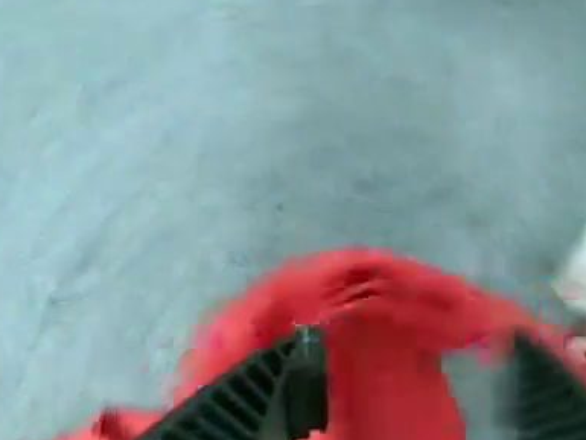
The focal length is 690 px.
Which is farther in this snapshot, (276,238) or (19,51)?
(19,51)

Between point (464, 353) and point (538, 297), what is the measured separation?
0.04 meters

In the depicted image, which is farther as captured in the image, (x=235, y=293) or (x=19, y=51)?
(x=19, y=51)

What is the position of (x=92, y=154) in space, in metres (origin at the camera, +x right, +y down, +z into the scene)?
(-0.103, -0.034, 0.369)

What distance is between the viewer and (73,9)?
395 millimetres

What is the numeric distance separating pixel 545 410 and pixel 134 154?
298mm

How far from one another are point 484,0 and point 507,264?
14.4cm

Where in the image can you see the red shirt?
(385, 318)

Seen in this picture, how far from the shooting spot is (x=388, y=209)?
340mm

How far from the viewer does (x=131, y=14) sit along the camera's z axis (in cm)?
38.9

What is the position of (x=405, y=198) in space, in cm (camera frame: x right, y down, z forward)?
(5.6, -1.1, 34.0)

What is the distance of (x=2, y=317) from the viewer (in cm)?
35.0

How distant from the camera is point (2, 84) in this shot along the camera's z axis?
388 mm

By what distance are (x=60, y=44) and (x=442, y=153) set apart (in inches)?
8.45

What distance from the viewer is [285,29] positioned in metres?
0.38

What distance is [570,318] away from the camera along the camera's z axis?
31.3 centimetres

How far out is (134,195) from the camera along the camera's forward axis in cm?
35.9

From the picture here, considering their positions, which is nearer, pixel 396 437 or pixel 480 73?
pixel 396 437
